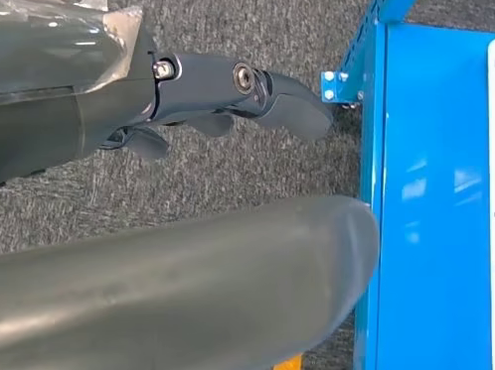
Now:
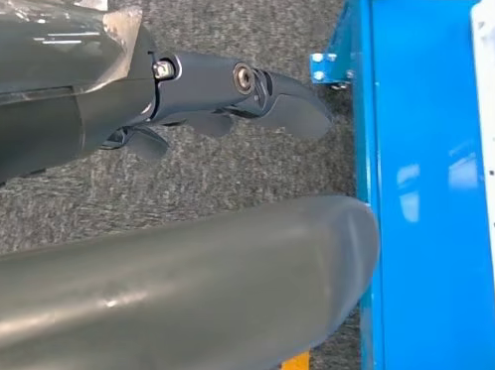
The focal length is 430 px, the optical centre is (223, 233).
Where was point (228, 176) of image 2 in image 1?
[230, 189]
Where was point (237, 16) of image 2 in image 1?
[250, 26]
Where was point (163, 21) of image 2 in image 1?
[175, 27]
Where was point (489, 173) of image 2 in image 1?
[494, 214]
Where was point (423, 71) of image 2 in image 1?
[435, 105]
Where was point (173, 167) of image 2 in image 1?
[176, 176]
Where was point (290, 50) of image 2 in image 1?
[302, 64]
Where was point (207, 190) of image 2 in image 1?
[208, 203]
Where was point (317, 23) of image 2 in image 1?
[331, 38]
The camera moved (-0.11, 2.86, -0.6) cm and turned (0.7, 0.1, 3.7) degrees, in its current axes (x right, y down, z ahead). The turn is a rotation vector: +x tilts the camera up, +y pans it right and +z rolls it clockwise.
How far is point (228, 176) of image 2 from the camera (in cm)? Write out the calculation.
In image 1: (230, 189)
Lens distortion: small
Without the rotation = (230, 189) rotated by (-0.7, -0.1, -3.7) degrees = (227, 194)
Disparity in y = 194 − 176 = 18 px
Pixels from centre = 194 − 233 = -39 px
Depth = (focal length × move down − pixels from centre × move ahead) ÷ disparity = (430 × 2.86 − (-39) × (-0.6)) ÷ 18 = (1229.8 − 23.4) ÷ 18 = 1206.4 ÷ 18 = 67.0 cm
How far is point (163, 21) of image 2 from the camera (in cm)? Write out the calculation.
In image 1: (175, 27)
Lens distortion: small
Without the rotation = (175, 27) rotated by (-0.7, -0.1, -3.7) degrees = (162, 37)
Disparity in y = 37 − 21 = 16 px
Pixels from centre = 37 − 233 = -196 px
Depth = (focal length × move down − pixels from centre × move ahead) ÷ disparity = (430 × 2.86 − (-196) × (-0.6)) ÷ 16 = (1229.8 − 117.6) ÷ 16 = 1112.2 ÷ 16 = 69.5 cm
